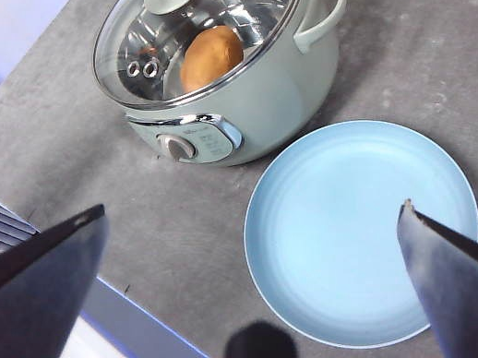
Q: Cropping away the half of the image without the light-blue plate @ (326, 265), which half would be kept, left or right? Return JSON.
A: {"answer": "right"}
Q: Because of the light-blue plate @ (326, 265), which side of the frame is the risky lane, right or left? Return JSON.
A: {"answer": "right"}
